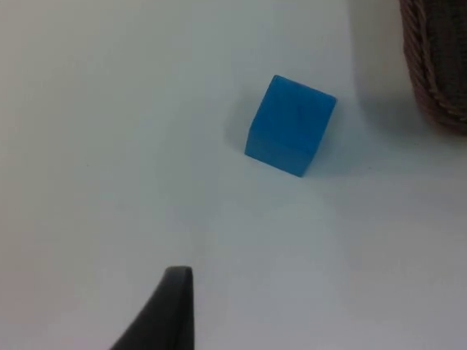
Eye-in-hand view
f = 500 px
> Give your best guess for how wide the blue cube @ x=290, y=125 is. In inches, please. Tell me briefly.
For the blue cube @ x=290, y=125, the width is 2 in.
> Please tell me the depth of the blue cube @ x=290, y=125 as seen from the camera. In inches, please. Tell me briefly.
The blue cube @ x=290, y=125 lies at roughly 14 in from the camera.
